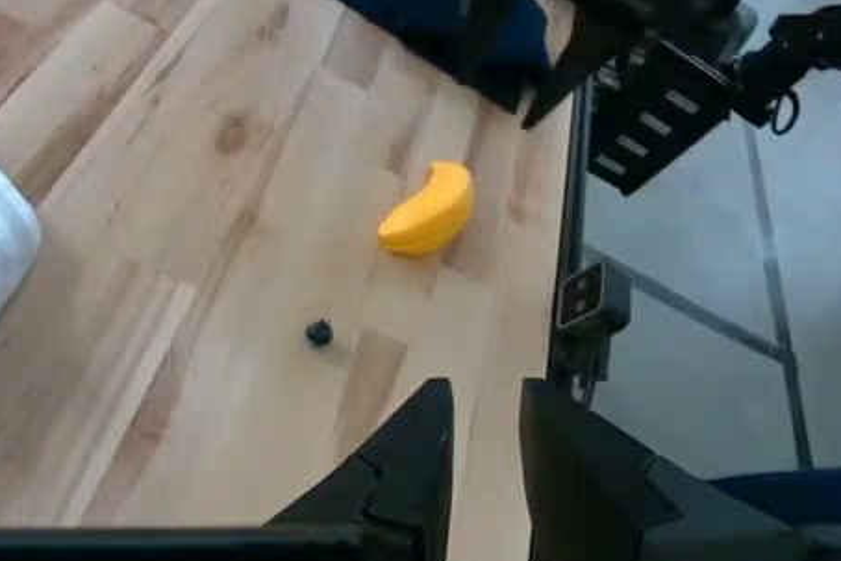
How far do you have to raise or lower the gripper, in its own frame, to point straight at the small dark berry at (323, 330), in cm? The gripper should go 7 centimetres down.
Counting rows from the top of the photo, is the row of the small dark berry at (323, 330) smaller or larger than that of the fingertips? The row number is smaller for the small dark berry at (323, 330).
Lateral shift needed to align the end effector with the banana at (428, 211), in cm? Probably 2 centimetres to the left.
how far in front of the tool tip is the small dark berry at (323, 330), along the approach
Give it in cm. About 22 centimetres.
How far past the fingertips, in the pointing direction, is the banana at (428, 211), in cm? 29 centimetres in the pointing direction.
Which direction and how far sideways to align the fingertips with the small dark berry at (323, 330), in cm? 8 centimetres to the left, roughly.
